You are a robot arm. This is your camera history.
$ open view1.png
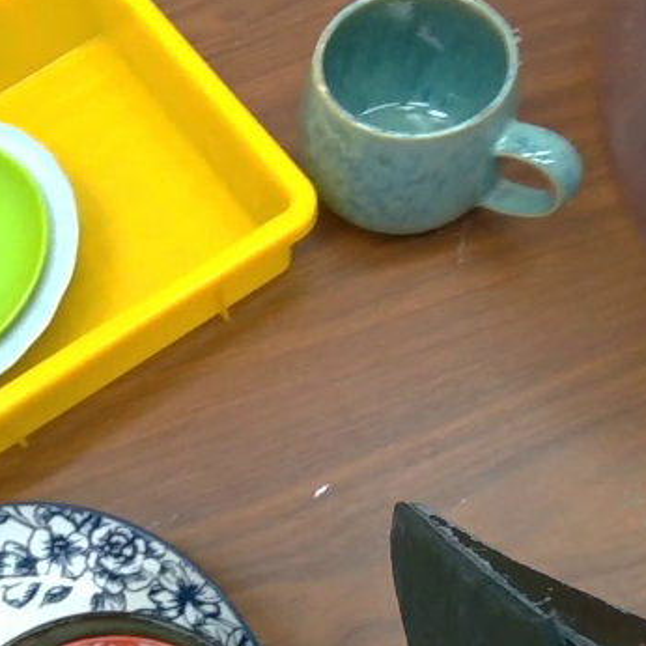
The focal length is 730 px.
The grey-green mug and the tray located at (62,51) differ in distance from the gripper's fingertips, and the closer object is the grey-green mug.
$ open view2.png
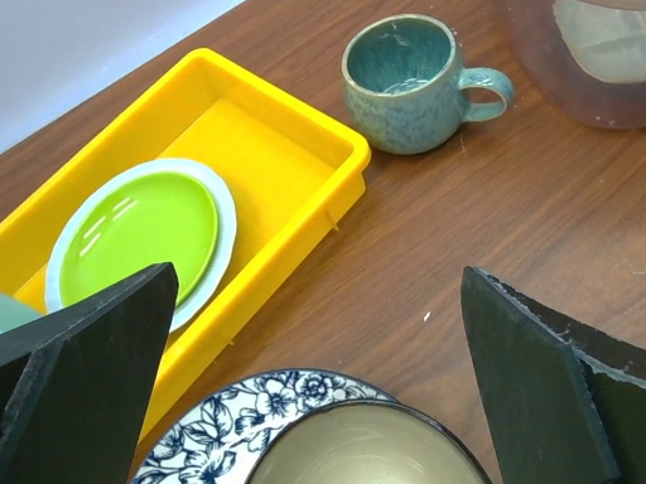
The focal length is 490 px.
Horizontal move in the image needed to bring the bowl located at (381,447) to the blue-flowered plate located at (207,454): left.
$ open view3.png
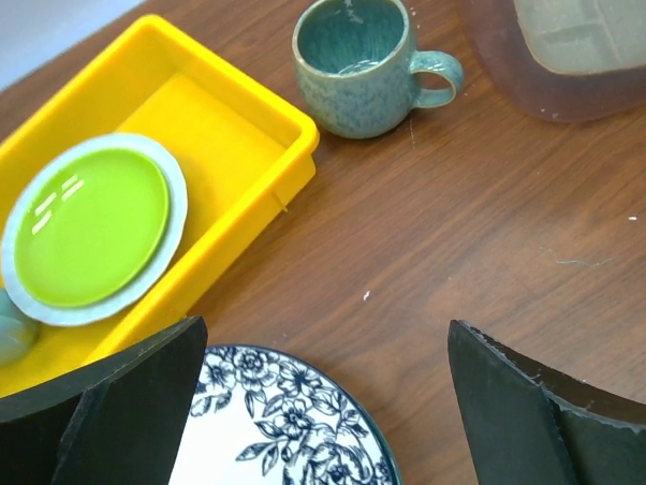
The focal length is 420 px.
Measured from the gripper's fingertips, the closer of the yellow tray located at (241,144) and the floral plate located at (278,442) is the floral plate.
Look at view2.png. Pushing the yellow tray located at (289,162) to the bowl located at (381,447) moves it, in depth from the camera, closer
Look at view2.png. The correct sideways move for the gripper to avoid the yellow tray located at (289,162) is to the right.
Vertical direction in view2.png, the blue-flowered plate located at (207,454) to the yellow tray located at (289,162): up.
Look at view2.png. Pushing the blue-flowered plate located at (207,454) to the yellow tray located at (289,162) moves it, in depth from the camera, farther
